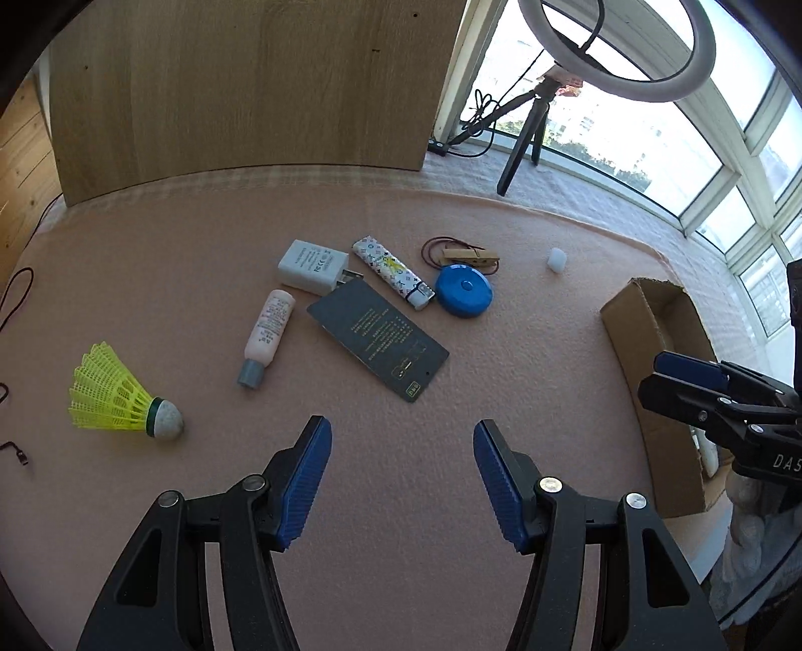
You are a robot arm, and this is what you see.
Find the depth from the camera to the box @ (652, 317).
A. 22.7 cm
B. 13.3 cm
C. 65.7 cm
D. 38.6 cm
A
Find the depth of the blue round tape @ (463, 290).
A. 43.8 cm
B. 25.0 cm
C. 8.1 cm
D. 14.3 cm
B
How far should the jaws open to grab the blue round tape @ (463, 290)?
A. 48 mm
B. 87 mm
A
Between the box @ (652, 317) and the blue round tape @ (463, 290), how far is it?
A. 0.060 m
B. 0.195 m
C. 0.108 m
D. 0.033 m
B
